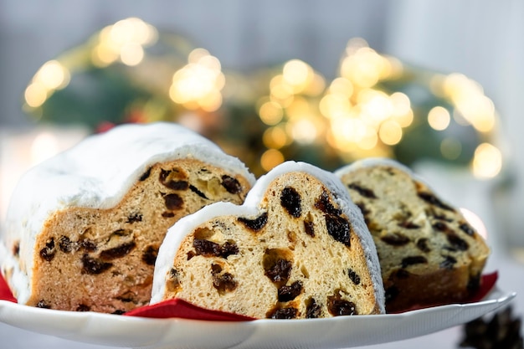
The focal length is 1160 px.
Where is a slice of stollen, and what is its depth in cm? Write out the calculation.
Position in the image: (416, 235)
Opposite edges: (361, 161), (461, 300)
Apparent size = sqrt((461 - 361)^2 + (300 - 161)^2) = 171 px
Physical size: about 9.5 cm
Depth = focal length * physical size / apparent size = 1160 * 9.5 / 171 = 64.4 cm
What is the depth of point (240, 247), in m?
0.545
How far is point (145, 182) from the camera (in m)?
0.591
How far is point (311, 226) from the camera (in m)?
0.552
